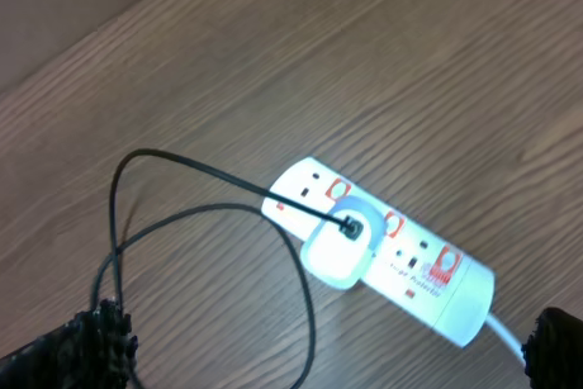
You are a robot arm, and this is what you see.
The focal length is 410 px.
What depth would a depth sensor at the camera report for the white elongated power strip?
33.4 centimeters
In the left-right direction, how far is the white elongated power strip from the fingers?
6.9 centimeters to the right
